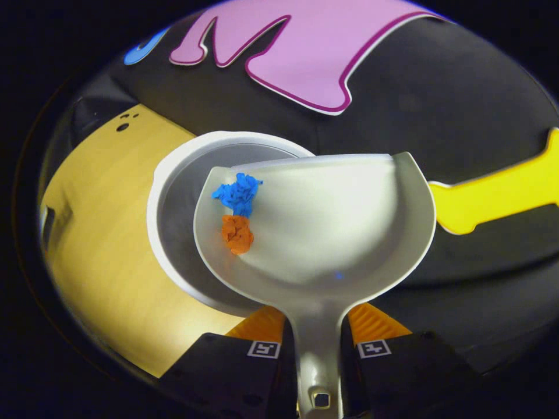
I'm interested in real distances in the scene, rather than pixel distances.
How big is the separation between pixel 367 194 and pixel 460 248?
1.065 feet

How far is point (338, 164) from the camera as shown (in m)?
0.165

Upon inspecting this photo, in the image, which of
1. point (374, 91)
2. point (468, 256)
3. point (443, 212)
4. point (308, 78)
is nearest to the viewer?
point (374, 91)

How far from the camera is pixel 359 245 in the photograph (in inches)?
5.68

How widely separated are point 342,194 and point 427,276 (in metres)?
0.490

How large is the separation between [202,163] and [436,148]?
278 millimetres

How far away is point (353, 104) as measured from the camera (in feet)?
0.552

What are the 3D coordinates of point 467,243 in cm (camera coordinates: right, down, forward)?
(36.7, 7.7, 22.0)

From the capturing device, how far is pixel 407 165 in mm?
136

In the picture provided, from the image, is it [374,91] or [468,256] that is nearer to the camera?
[374,91]

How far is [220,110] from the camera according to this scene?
27.6 centimetres

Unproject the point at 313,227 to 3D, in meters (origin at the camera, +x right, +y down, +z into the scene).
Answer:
(0.030, 0.018, 0.160)

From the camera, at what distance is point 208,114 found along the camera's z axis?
30.2 cm

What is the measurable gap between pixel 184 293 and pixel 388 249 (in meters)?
0.369

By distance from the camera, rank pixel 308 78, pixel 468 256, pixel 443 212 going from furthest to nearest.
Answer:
pixel 468 256 → pixel 443 212 → pixel 308 78

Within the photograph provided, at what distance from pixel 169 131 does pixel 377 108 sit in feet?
1.549

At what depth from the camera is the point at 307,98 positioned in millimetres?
189

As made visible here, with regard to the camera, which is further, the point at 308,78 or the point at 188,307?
the point at 188,307

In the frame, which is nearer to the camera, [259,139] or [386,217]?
[386,217]

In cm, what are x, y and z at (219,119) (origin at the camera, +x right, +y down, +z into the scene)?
(-12.2, -18.9, 30.1)

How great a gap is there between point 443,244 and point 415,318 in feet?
0.970

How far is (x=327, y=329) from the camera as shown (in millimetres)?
86

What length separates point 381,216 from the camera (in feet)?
0.478
